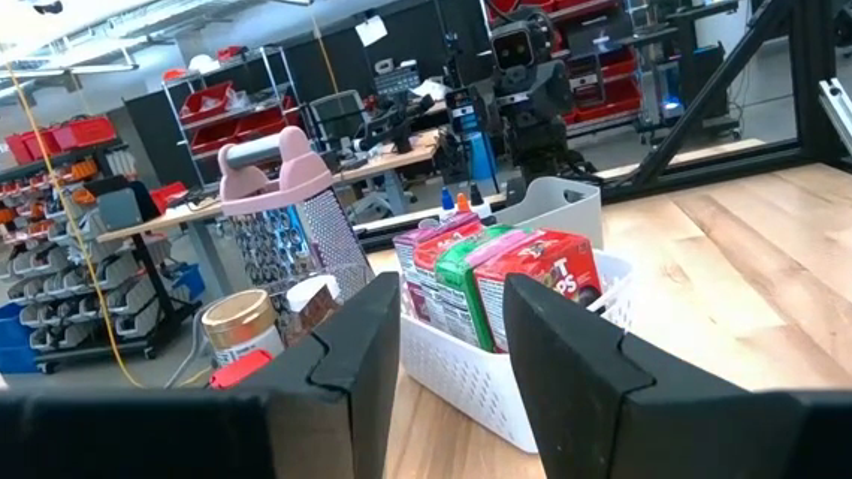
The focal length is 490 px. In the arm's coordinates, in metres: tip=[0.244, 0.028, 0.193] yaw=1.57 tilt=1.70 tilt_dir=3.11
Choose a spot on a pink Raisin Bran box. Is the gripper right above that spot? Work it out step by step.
Pink Raisin Bran box: pixel (408, 240)
Where the gripper would land: below the image
Gap right in the image: about -0.029 m
Gap up in the image: about 0.305 m
Image right, in the arm's axes = (cos(yaw), sin(yaw)) = (cos(1.57), sin(1.57)) = (0.001, 1.000)
Image up, in the arm's axes = (-sin(yaw), cos(yaw)) = (-1.000, 0.001)
Move = gap right * image right + gap up * image up = -0.029 * (0.001, 1.000) + 0.305 * (-1.000, 0.001) = (-0.305, -0.029) m
Goal = tip + move = (0.244, 0.028) + (-0.305, -0.029) = (-0.061, -0.001) m
Length of the move = sqrt((-0.305)^2 + (-0.029)^2) = 0.306 m
Lined up (within 0.02 m)? 0.306 >= 0.02, so no
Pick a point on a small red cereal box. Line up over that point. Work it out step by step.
Small red cereal box: pixel (558, 261)
Where the gripper would land: below the image
Gap right in the image: about 0.069 m
Gap up in the image: about 0.197 m
Image right, in the arm's axes = (cos(yaw), sin(yaw)) = (cos(1.57), sin(1.57)) = (0.001, 1.000)
Image up, in the arm's axes = (-sin(yaw), cos(yaw)) = (-1.000, 0.001)
Move = gap right * image right + gap up * image up = 0.069 * (0.001, 1.000) + 0.197 * (-1.000, 0.001) = (-0.197, 0.069) m
Goal = tip + move = (0.244, 0.028) + (-0.197, 0.069) = (0.047, 0.097) m
Length of the move = sqrt((-0.197)^2 + 0.069^2) = 0.209 m
Lined up before the move (within 0.02 m)? 0.209 >= 0.02, so no
